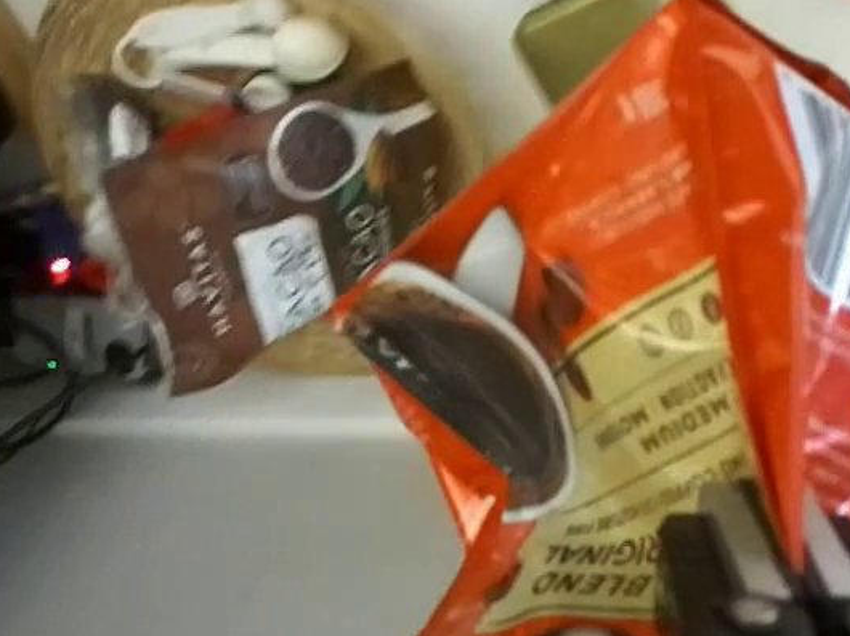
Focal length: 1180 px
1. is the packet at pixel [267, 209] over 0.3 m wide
no
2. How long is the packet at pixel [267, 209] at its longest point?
0.173 m
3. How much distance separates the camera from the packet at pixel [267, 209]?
0.611 m
